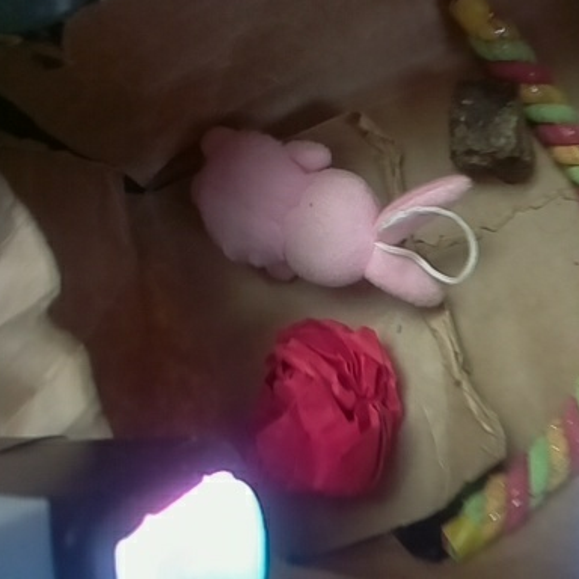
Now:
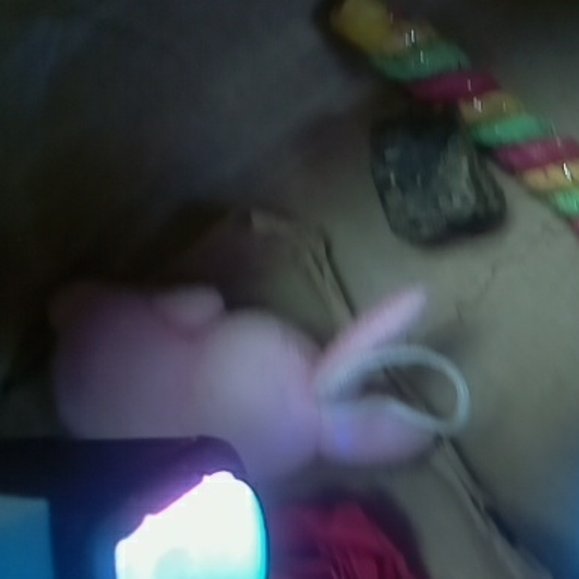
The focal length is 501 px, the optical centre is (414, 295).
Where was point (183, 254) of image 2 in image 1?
[303, 132]
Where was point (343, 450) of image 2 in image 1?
[380, 278]
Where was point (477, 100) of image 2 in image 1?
[534, 87]
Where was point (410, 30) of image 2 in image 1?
[501, 28]
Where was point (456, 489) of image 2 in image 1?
[444, 353]
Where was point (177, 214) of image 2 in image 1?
[305, 107]
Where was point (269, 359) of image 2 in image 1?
[353, 198]
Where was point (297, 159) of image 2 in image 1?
[398, 94]
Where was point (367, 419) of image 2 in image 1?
[402, 263]
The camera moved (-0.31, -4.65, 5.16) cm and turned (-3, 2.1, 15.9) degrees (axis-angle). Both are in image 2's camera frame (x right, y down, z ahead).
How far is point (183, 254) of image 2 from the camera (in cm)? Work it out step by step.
In image 1: (303, 132)
Lens distortion: small
With the camera's turn undone = (303, 132) rotated by (3, -2.1, -15.9) degrees = (236, 141)
Disparity in y = 141 − 254 = -113 px
Pixels from centre = 141 − 295 = -154 px
Depth = (focal length × move down − pixels from centre × move ahead) / disparity = (501 × (-4.65) − (-154) × 5.16) / (-113) = (-2329.65 − (-794.64)) / (-113) = -1535.01 / (-113) = 13.6 cm
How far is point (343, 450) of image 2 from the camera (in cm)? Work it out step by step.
In image 1: (380, 278)
Lens distortion: small
With the camera's turn undone = (380, 278) rotated by (3, -2.1, -15.9) degrees = (355, 264)
Disparity in y = 264 − 450 = -186 px
Pixels from centre = 264 − 295 = -31 px
Depth = (focal length × move down − pixels from centre × move ahead) / disparity = (501 × (-4.65) − (-31) × 5.16) / (-186) = (-2329.65 − (-159.96)) / (-186) = -2169.69 / (-186) = 11.7 cm
